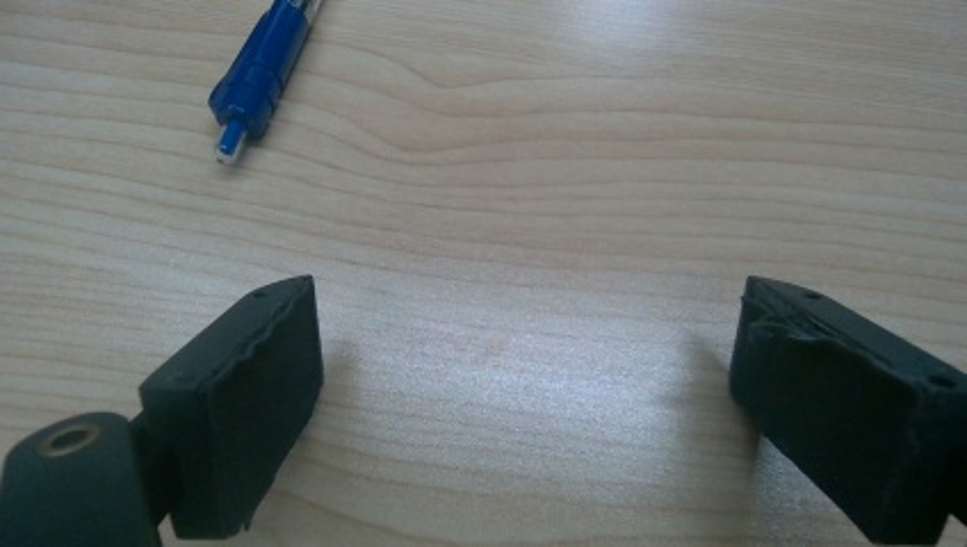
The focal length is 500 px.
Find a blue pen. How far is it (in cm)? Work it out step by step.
Pixel: (247, 94)
Edge pixels: (234, 65), (283, 88)
Apparent size = sqrt((283 - 234)**2 + (88 - 65)**2) = 54 px
True size ~ 1.4 cm
Depth = focal length * true size / apparent size = 500 * 1.4 / 54 = 13.0 cm
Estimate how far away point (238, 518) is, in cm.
6.4
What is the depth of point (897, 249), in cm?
11.8
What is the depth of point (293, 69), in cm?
14.5
